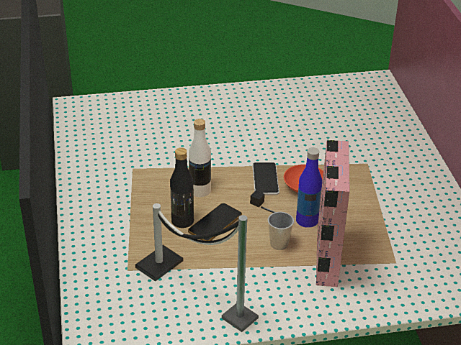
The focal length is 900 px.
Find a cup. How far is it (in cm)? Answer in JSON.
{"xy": [280, 229], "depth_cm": 223.9}
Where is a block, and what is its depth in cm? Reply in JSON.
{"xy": [257, 198], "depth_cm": 241.1}
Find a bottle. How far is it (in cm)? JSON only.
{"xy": [310, 191], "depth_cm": 228.9}
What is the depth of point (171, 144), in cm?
264.7
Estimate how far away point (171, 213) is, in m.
2.347
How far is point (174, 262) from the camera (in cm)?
223.2
